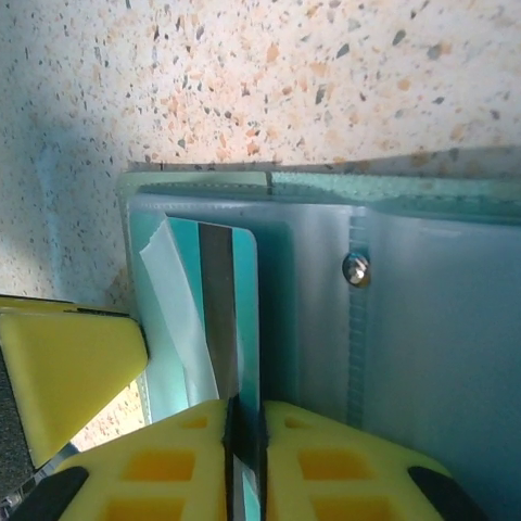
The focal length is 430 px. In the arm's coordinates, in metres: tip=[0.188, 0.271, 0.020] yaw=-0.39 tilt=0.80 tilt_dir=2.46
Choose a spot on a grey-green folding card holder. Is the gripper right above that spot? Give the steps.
Grey-green folding card holder: pixel (453, 357)
Where the gripper would land: (245, 422)
Error right in the picture ≈ 0.039 m
Error up in the picture ≈ 0.028 m
Picture right, in the arm's axes = (cos(yaw), sin(yaw)) = (cos(-0.39), sin(-0.39)) = (0.925, -0.380)
Picture up, in the arm's axes = (-sin(yaw), cos(yaw)) = (0.380, 0.925)
Move = error right · picture right + error up · picture up = 0.039 · (0.925, -0.380) + 0.028 · (0.380, 0.925) = (0.047, 0.011) m
Target = tip + move = (0.188, 0.271) + (0.047, 0.011) = (0.235, 0.282) m
Length of the move = √(0.047² + 0.011²) = 0.048 m
Lined up (within 0.02 m)? 0.048 ≥ 0.02, so no
